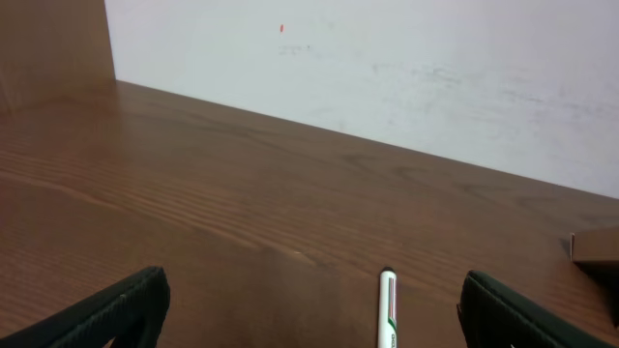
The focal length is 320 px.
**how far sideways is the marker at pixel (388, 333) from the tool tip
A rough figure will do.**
Right 6 centimeters

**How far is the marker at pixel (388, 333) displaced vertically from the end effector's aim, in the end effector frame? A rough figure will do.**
Down 16 centimeters

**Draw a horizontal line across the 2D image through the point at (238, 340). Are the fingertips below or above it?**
Above

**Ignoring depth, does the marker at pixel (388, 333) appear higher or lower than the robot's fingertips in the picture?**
Lower

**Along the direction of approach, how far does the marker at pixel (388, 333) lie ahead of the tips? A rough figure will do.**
Around 10 centimeters

